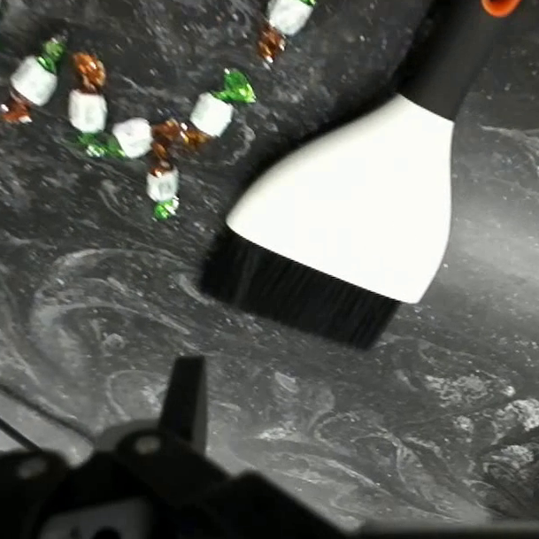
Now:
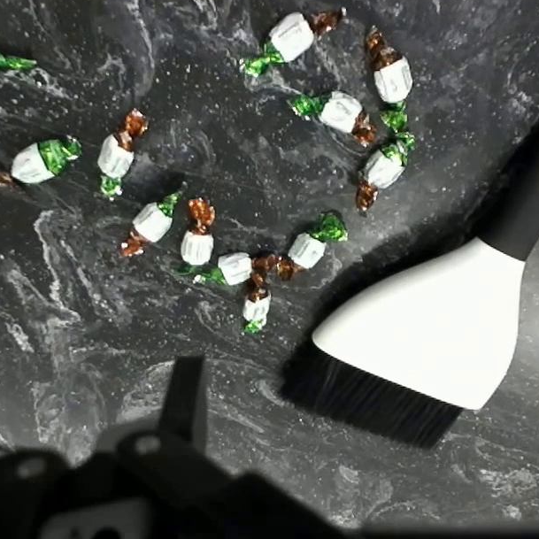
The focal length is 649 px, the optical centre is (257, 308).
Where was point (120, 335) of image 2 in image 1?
[21, 222]
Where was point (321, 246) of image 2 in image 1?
[227, 109]
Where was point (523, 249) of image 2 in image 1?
[451, 105]
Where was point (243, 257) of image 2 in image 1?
[140, 123]
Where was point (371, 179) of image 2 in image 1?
[273, 21]
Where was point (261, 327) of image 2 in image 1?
[173, 211]
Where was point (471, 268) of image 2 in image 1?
[394, 130]
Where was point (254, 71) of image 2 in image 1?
out of view
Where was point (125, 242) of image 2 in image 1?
[6, 106]
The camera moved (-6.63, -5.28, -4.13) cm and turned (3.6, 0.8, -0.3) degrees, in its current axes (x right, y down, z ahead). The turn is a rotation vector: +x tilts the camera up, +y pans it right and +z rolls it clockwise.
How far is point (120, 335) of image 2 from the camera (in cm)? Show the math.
Same point in image 1: (21, 222)
Lens distortion: small
Without the rotation = (21, 222) rotated by (-3.6, -0.8, 0.3) degrees = (13, 262)
Disparity in x = 13 - 120 = -107 px
Pixels from centre = 13 - 257 = -244 px
Depth = (focal length * move right - pixels from centre * move ahead) / disparity = (649 * (-6.63) - (-244) * (-4.13)) / (-107) = (-4302.87 - 1007.72) / (-107) = -5310.59 / (-107) = 49.6 cm
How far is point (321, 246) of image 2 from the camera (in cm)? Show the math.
Same point in image 1: (227, 109)
Lens distortion: small
Without the rotation = (227, 109) rotated by (-3.6, -0.8, 0.3) degrees = (219, 153)
Disparity in x = 219 - 321 = -102 px
Pixels from centre = 219 - 257 = -38 px
Depth = (focal length * move right - pixels from centre * move ahead) / disparity = (649 * (-6.63) - (-38) * (-4.13)) / (-102) = (-4302.87 - 156.94) / (-102) = -4459.81 / (-102) = 43.7 cm
